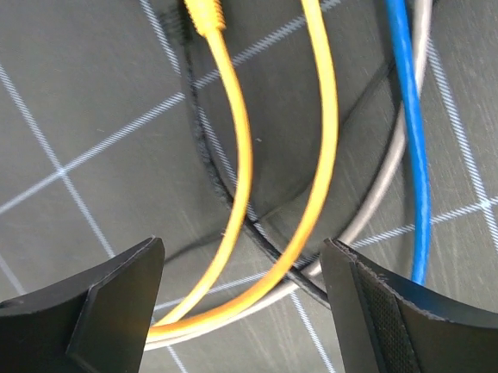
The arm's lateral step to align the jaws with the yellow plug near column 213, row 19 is 12 millimeters left.
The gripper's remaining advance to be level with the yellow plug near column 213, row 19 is 69 millimeters.
